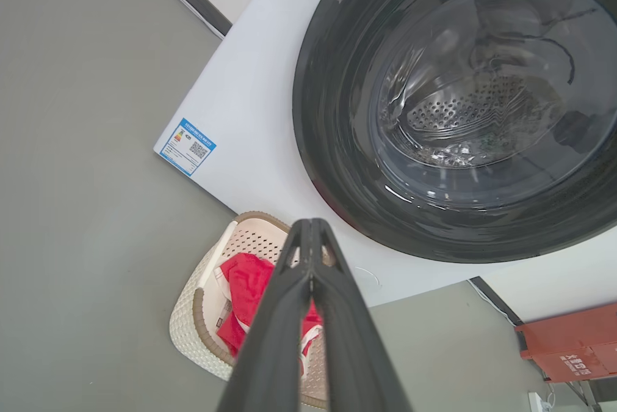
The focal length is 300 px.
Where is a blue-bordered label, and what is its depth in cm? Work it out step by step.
Position in the image: (190, 147)
Endpoints: (171, 135), (203, 160)
Span in pixels = sqrt((203 - 171)^2 + (160 - 135)^2) = 41 px
True span: about 7.3 cm
Depth = focal length * true span / span in pixels = 300 * 7.3 / 41 = 53.4 cm
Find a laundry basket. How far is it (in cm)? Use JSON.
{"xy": [255, 233], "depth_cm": 55.9}
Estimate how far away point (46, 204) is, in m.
0.434
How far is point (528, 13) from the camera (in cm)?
33.6
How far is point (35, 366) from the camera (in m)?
0.350
